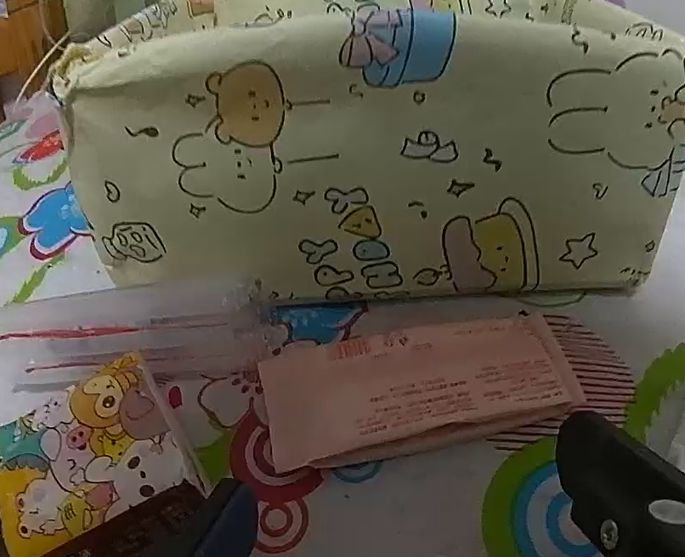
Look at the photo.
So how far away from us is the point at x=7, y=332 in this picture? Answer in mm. 144mm.
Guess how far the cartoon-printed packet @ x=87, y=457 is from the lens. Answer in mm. 115mm.
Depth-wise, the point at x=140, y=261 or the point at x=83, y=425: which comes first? The point at x=83, y=425.
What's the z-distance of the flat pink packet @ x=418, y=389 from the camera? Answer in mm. 142mm.
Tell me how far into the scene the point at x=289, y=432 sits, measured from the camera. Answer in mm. 139mm.
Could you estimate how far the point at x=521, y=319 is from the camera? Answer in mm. 165mm.
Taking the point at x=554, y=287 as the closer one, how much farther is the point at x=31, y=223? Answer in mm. 88mm.
